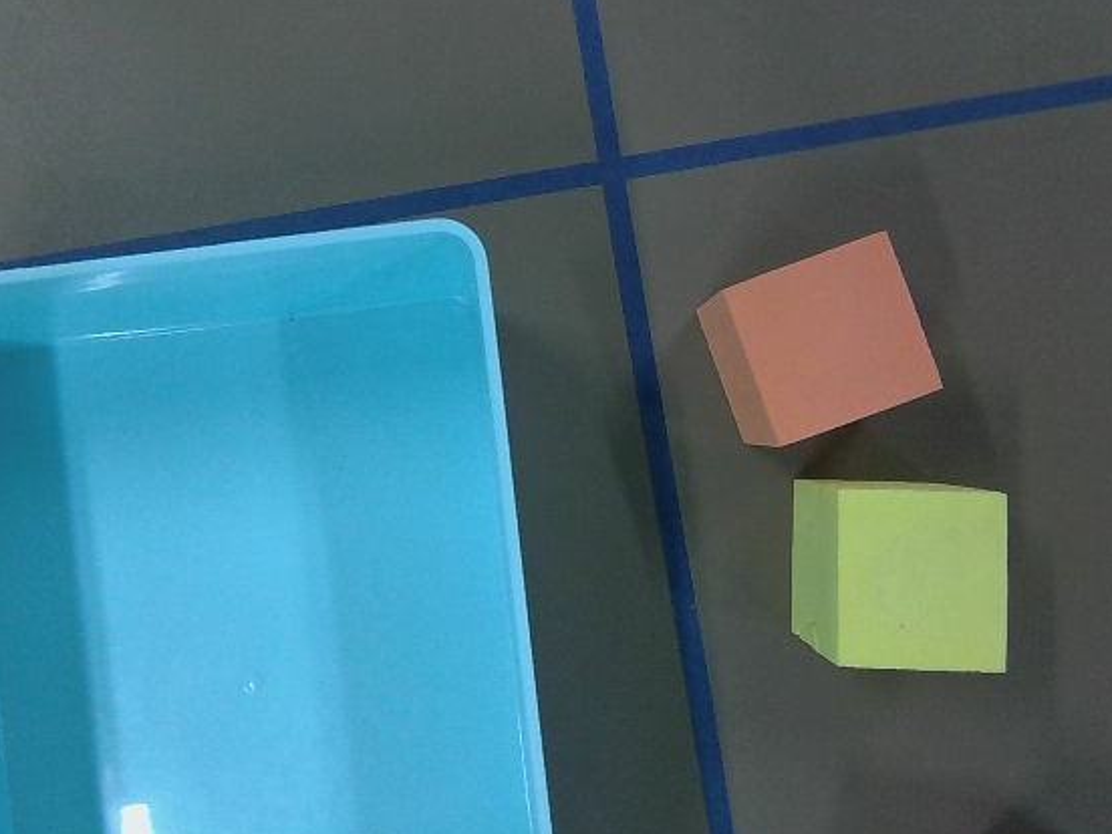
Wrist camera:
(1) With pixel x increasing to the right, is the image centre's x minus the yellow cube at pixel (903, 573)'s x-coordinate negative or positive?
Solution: negative
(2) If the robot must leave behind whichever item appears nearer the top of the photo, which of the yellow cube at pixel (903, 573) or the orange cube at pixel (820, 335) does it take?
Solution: the yellow cube
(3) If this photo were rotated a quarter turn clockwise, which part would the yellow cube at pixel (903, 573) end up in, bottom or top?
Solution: bottom
